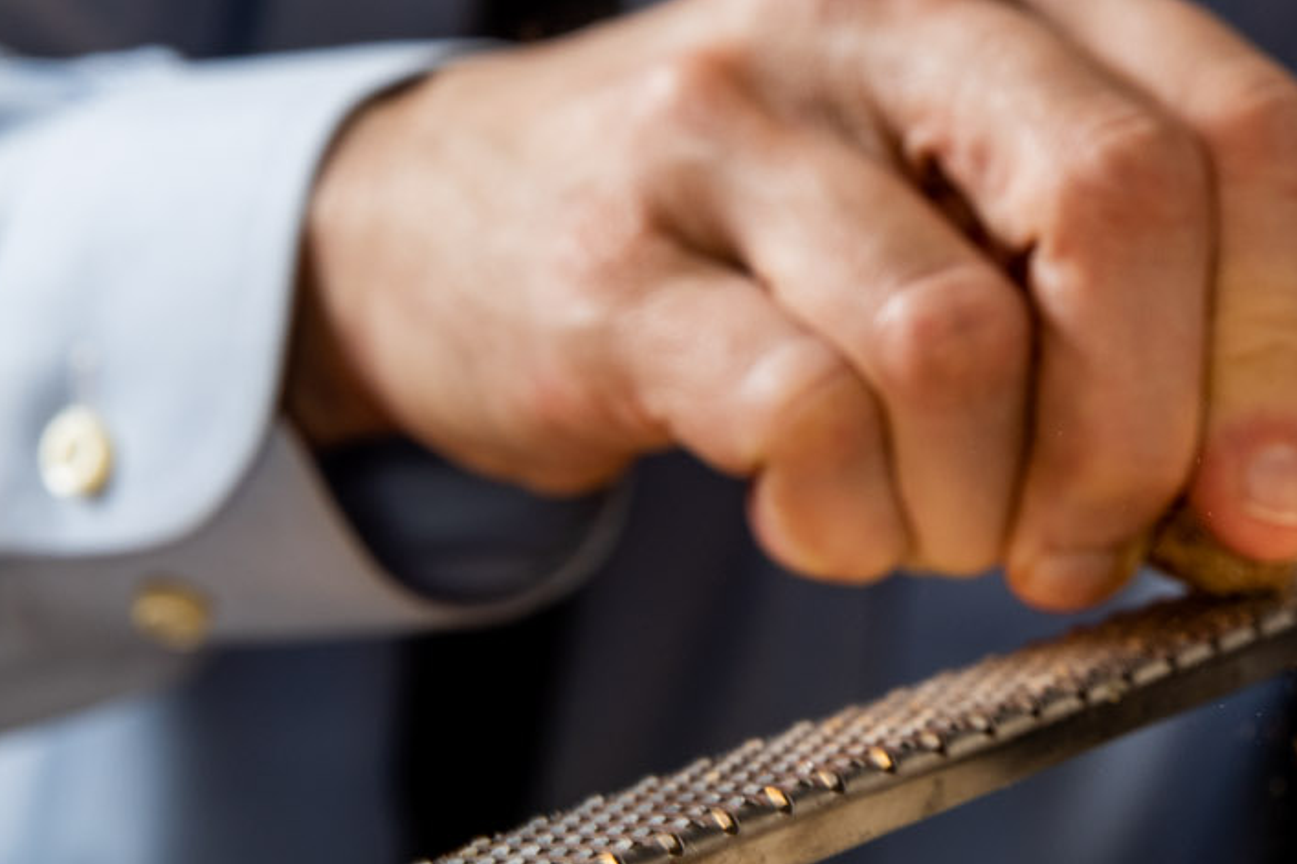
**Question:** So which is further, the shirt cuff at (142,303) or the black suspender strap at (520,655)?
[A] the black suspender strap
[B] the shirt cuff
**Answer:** [A]

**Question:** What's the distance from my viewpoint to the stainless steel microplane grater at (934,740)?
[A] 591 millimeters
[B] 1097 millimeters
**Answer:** [A]

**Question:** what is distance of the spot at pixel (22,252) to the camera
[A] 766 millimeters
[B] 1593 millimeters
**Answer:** [A]

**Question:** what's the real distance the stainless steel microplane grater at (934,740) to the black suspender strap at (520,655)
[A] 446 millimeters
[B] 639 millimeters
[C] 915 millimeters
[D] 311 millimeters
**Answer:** [D]

